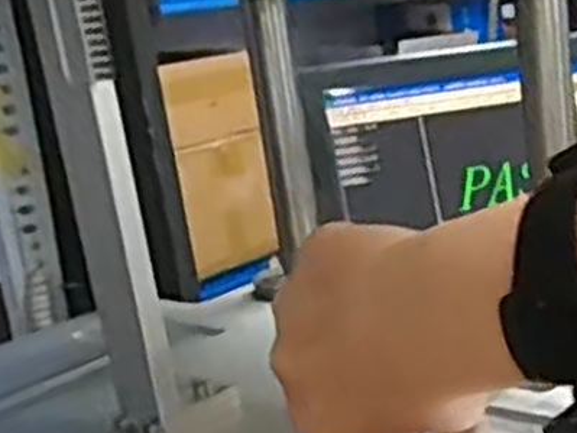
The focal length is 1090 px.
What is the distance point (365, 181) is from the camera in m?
0.915

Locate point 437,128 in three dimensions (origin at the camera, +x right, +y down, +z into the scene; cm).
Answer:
(12.8, -7.5, 93.1)

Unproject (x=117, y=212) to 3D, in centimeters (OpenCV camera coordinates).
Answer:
(-6.4, -0.1, 44.1)

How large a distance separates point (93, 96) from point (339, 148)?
502mm

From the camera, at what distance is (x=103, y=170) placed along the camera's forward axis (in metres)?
0.436

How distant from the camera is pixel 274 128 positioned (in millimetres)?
637

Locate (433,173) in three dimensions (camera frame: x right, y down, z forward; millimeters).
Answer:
(124, -37, 927)

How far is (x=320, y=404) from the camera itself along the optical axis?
0.383 metres

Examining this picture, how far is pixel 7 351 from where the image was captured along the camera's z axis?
2.016ft

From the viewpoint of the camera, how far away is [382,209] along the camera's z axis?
916mm

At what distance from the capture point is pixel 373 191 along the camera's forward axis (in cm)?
91.5

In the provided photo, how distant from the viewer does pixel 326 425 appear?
15.12 inches

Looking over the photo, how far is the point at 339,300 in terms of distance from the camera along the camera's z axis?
36.4cm
